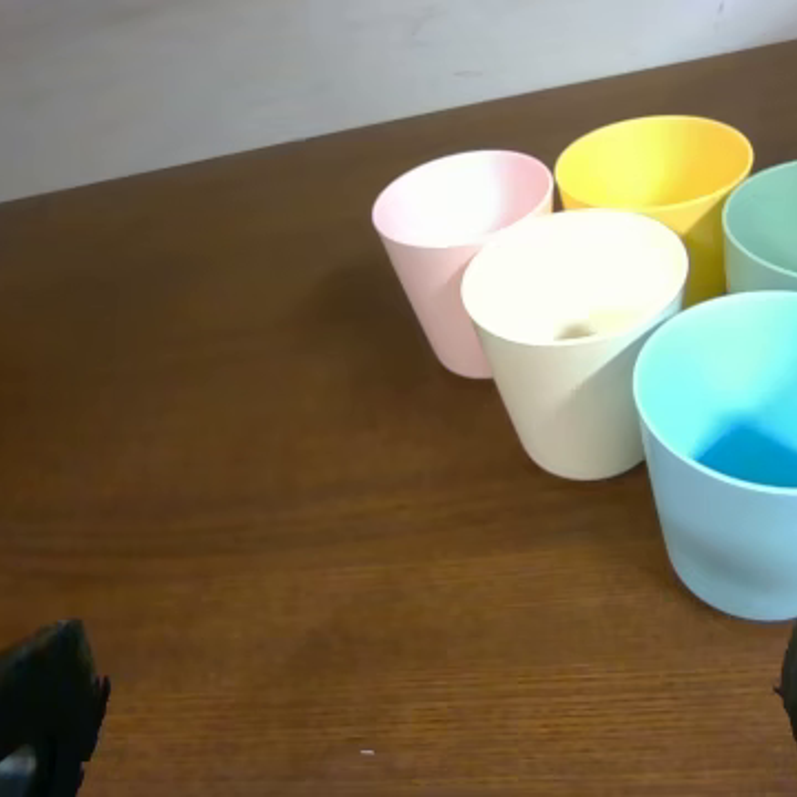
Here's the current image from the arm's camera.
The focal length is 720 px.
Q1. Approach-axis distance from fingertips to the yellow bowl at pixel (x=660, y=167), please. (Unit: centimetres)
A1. Only counting the approach direction, the yellow bowl at pixel (x=660, y=167) is forward of the fingertip plane by 26.4 centimetres.

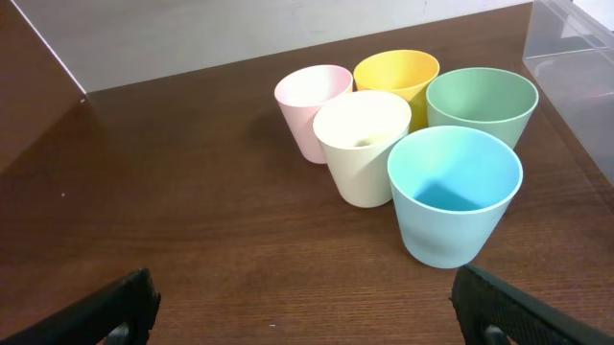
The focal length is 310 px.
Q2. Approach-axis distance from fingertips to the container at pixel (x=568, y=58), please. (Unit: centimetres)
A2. Only counting the approach direction, the container at pixel (x=568, y=58) is forward of the fingertip plane by 24.4 centimetres.

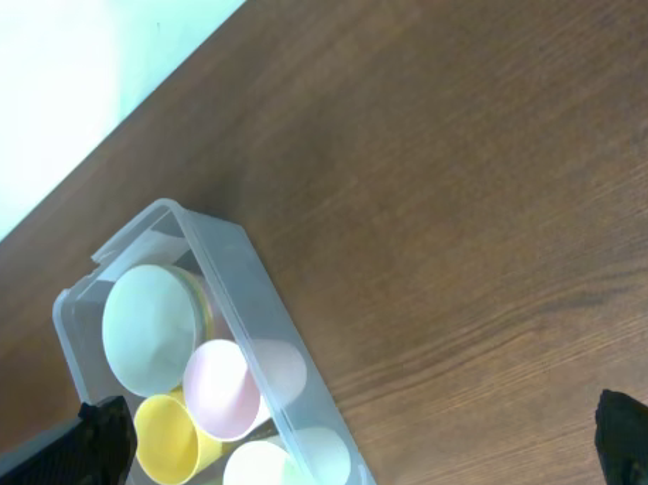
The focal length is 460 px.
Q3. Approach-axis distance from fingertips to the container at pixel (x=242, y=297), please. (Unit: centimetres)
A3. Only counting the approach direction, the container at pixel (x=242, y=297) is forward of the fingertip plane by 25.9 centimetres.

